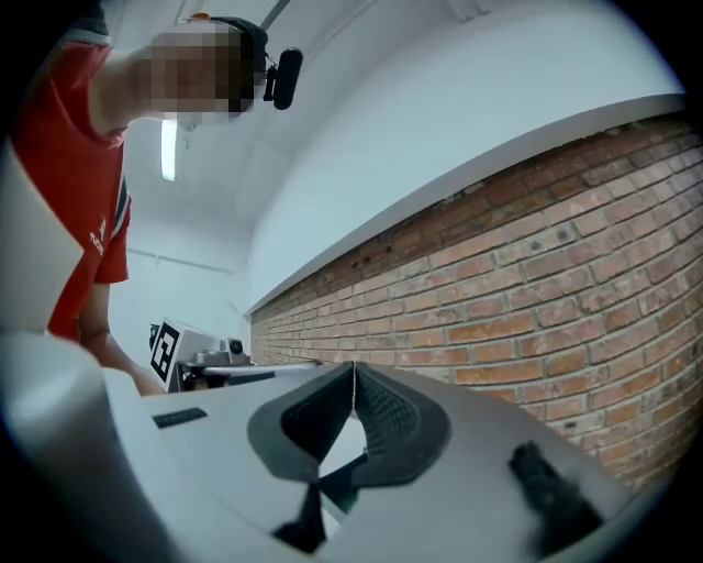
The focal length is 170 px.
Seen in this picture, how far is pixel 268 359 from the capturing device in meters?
1.527

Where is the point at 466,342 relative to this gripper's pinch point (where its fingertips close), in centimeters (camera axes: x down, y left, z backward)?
(11.6, -32.1, -28.7)

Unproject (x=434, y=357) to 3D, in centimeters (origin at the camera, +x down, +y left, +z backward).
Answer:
(23.3, -24.8, -45.1)

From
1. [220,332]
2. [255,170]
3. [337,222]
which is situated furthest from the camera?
[220,332]

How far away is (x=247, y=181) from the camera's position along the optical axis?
6.598 ft

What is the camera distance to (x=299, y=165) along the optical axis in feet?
4.721

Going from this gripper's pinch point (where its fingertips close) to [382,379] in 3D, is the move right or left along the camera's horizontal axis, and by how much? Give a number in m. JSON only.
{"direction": "right", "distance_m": 0.023}

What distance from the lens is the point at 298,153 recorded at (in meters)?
1.658

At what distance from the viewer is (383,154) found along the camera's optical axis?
1.857 feet

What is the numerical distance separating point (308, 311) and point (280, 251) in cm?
54.2

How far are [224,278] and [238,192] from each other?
1.398 meters

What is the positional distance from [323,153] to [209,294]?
2530mm

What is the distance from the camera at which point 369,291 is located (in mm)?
696

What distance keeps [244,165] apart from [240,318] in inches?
88.51

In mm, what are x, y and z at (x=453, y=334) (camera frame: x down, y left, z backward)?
(154, -289, -426)

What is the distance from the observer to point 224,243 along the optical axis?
2429mm

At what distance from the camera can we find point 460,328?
413 mm

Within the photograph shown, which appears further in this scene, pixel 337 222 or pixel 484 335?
pixel 337 222

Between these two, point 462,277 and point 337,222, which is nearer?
point 462,277

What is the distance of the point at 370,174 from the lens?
0.601 meters

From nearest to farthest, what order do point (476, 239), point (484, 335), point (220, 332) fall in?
point (484, 335) → point (476, 239) → point (220, 332)

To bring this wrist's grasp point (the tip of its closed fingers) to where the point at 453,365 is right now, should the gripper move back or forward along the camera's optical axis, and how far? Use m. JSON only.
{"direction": "forward", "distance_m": 0.299}

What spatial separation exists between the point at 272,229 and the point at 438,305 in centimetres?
167.3

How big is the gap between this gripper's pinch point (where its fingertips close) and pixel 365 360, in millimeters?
605

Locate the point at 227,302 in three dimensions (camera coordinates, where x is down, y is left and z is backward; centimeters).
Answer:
(34.1, 197.5, -225.9)

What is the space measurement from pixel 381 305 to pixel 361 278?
16.5 centimetres

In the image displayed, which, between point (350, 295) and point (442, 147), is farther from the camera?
point (350, 295)
